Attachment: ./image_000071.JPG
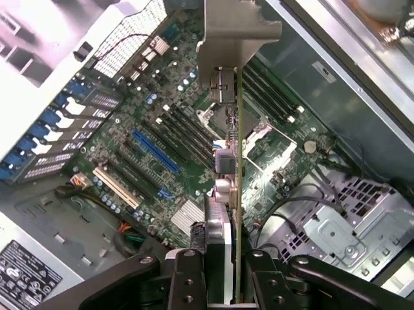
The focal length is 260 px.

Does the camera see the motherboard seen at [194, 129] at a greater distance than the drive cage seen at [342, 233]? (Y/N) Y
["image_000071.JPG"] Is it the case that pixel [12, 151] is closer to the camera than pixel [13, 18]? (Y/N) Y
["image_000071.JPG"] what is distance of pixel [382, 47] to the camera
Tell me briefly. The camera is 15.8 inches from pixel [382, 47].
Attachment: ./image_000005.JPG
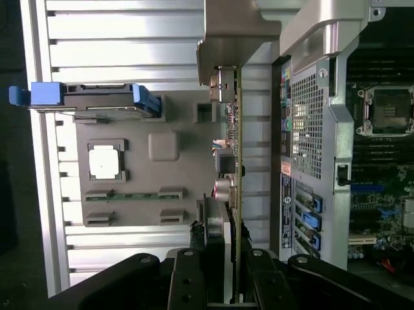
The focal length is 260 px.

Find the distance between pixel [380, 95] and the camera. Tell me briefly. It's 14.8 inches away.
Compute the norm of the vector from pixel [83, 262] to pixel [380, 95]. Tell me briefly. The distance is about 21.0 inches.
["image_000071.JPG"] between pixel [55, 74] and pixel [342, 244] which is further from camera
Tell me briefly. Pixel [342, 244].
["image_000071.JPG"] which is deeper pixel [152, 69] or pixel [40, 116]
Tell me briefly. Farther: pixel [152, 69]
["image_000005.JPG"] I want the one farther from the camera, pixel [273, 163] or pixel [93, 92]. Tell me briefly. Pixel [273, 163] is deeper.
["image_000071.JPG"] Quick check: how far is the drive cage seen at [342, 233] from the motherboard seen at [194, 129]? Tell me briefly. Estimated: 9.8 inches.
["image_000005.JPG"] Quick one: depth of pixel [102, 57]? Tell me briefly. Estimated at 15.0 inches.
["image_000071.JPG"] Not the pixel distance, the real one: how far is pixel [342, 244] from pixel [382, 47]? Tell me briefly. Close to 12.5 inches.
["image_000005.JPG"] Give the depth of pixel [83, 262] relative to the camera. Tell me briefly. Around 16.3 inches.
